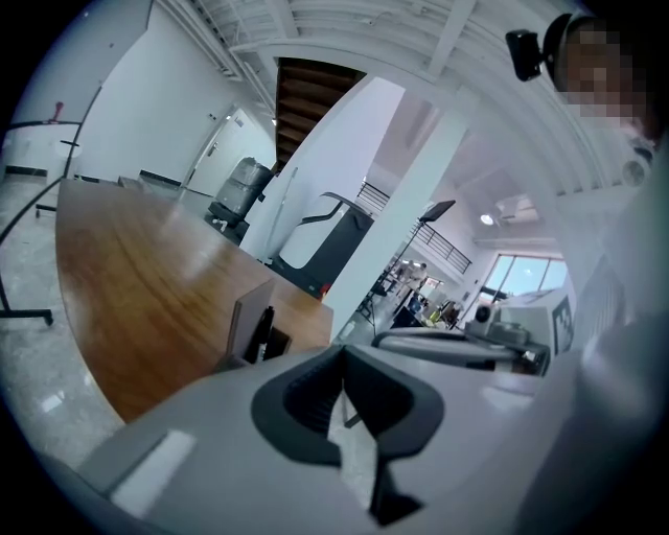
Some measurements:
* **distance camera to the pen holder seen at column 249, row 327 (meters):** 0.15
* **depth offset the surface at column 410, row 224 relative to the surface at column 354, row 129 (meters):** -0.58
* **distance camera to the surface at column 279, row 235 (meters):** 1.47
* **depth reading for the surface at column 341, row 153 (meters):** 1.58
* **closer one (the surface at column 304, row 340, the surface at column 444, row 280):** surface at column 304, row 340
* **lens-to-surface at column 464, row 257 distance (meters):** 6.07
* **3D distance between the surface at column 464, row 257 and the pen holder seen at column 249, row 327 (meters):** 8.41
